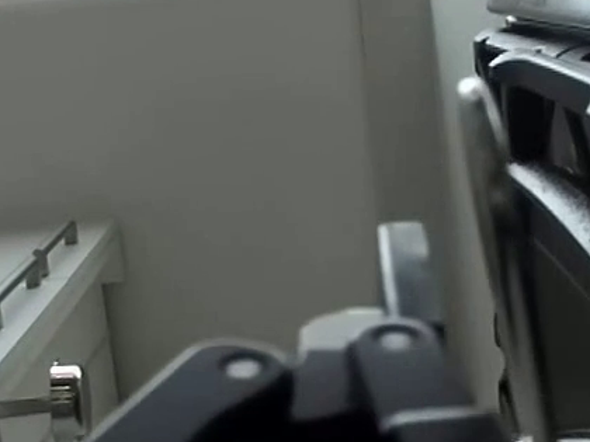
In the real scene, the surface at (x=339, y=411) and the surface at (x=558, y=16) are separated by 20 inches, point to point.
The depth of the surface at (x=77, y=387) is 33 inches.
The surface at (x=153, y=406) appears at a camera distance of 4 inches.
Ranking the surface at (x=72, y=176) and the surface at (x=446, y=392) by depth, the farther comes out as the surface at (x=72, y=176).
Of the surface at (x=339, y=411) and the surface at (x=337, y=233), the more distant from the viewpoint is the surface at (x=337, y=233).
